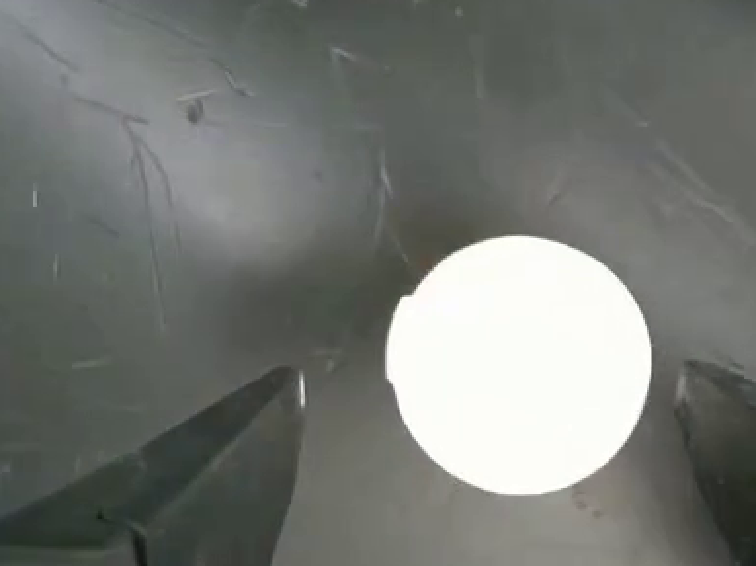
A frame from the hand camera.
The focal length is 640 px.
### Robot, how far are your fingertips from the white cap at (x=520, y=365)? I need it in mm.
About 7 mm.

